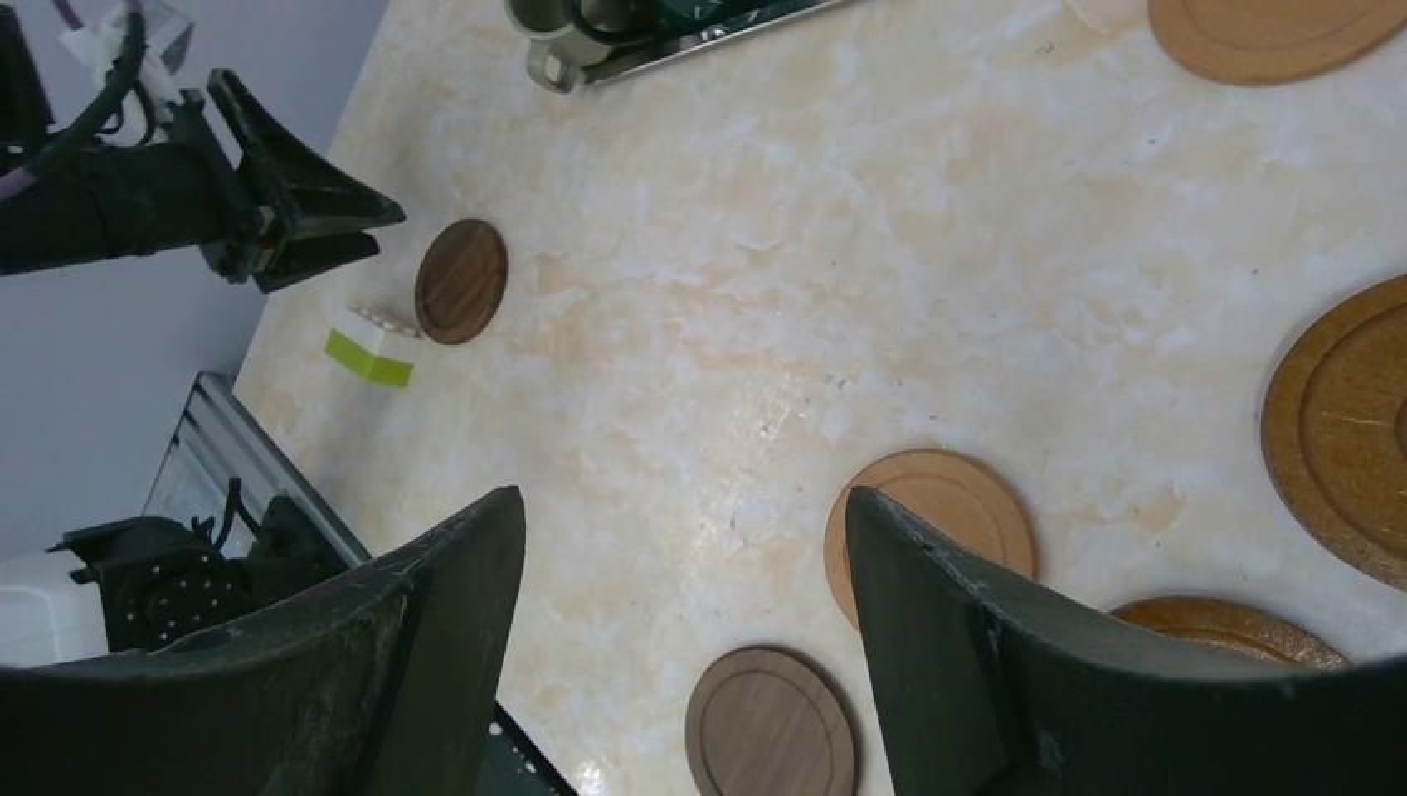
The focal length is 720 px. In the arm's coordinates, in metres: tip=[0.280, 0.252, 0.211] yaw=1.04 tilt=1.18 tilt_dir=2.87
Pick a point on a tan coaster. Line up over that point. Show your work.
Tan coaster: at (939, 485)
Where the gripper would land: (926, 540)
Error right in the image ~ 0.009 m
Error up in the image ~ 0.024 m
Image right, in the arm's axes = (cos(yaw), sin(yaw)) = (cos(1.04), sin(1.04)) = (0.506, 0.862)
Image up, in the arm's axes = (-sin(yaw), cos(yaw)) = (-0.862, 0.506)
Move = error right * image right + error up * image up = 0.009 * (0.506, 0.862) + 0.024 * (-0.862, 0.506) = (-0.016, 0.020) m
Goal = tip + move = (0.280, 0.252) + (-0.016, 0.020) = (0.264, 0.272) m
Length of the move = sqrt((-0.016)**2 + 0.020**2) = 0.026 m
Lined up before the move (within 0.02 m)? 0.026 >= 0.02, so no
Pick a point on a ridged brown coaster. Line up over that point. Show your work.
Ridged brown coaster: at (1218, 622)
Where the gripper would land: (926, 540)
Error right in the image ~ 0.102 m
Error up in the image ~ -0.031 m
Image right, in the arm's axes = (cos(yaw), sin(yaw)) = (cos(1.04), sin(1.04)) = (0.506, 0.862)
Image up, in the arm's axes = (-sin(yaw), cos(yaw)) = (-0.862, 0.506)
Move = error right * image right + error up * image up = 0.102 * (0.506, 0.862) + (-0.031) * (-0.862, 0.506) = (0.078, 0.072) m
Goal = tip + move = (0.280, 0.252) + (0.078, 0.072) = (0.358, 0.324) m
Length of the move = sqrt(0.078**2 + 0.072**2) = 0.106 m
Lined up before the move (within 0.02 m)? 0.106 >= 0.02, so no
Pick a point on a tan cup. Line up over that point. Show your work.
Tan cup: at (564, 48)
Where the gripper would land: (926, 540)
Error right in the image ~ -0.174 m
Error up in the image ~ 0.282 m
Image right, in the arm's axes = (cos(yaw), sin(yaw)) = (cos(1.04), sin(1.04)) = (0.506, 0.862)
Image up, in the arm's axes = (-sin(yaw), cos(yaw)) = (-0.862, 0.506)
Move = error right * image right + error up * image up = -0.174 * (0.506, 0.862) + 0.282 * (-0.862, 0.506) = (-0.331, -0.007) m
Goal = tip + move = (0.280, 0.252) + (-0.331, -0.007) = (-0.051, 0.245) m
Length of the move = sqrt((-0.331)**2 + (-0.007)**2) = 0.331 m
Lined up before the move (within 0.02 m)? 0.331 >= 0.02, so no
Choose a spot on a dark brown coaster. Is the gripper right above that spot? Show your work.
Dark brown coaster: at (462, 282)
Where the gripper would land: (926, 540)
Error right in the image ~ -0.304 m
Error up in the image ~ 0.181 m
Image right, in the arm's axes = (cos(yaw), sin(yaw)) = (cos(1.04), sin(1.04)) = (0.506, 0.862)
Image up, in the arm's axes = (-sin(yaw), cos(yaw)) = (-0.862, 0.506)
Move = error right * image right + error up * image up = -0.304 * (0.506, 0.862) + 0.181 * (-0.862, 0.506) = (-0.310, -0.170) m
Goal = tip + move = (0.280, 0.252) + (-0.310, -0.170) = (-0.030, 0.082) m
Length of the move = sqrt((-0.310)**2 + (-0.170)**2) = 0.354 m
Lined up (within 0.02 m)? 0.354 >= 0.02, so no
